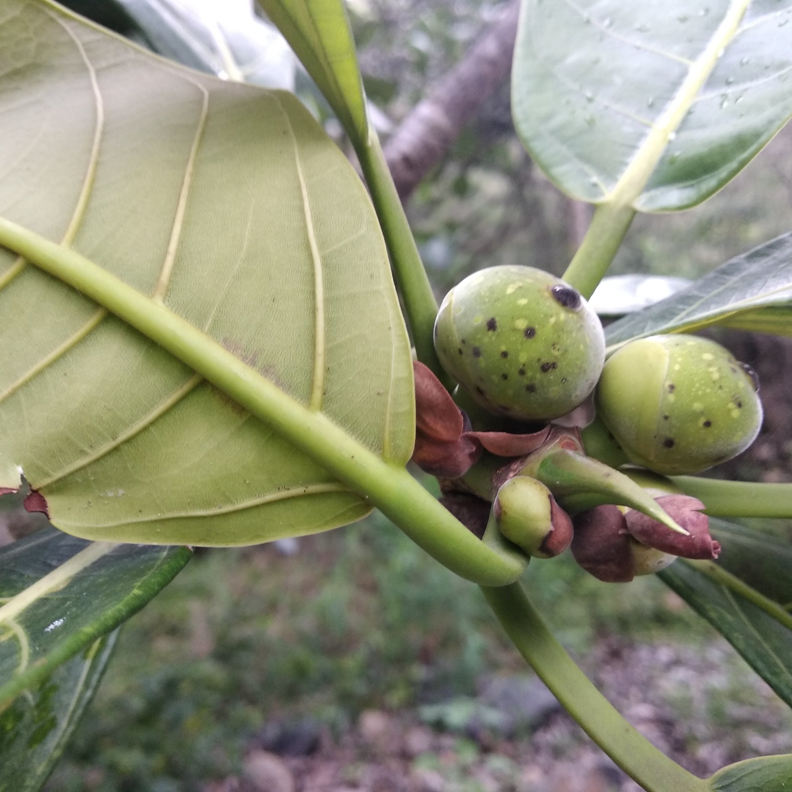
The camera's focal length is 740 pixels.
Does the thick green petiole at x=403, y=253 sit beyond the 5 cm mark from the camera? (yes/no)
yes
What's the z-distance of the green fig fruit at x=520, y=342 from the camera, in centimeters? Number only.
10.5
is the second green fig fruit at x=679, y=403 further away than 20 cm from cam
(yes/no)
no
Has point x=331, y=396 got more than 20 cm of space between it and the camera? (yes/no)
no
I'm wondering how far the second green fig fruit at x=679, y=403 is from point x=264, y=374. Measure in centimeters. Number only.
6.0
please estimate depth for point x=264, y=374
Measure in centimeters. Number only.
10.2
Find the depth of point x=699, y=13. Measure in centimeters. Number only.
15.0
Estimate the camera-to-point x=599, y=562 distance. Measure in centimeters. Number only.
11.2
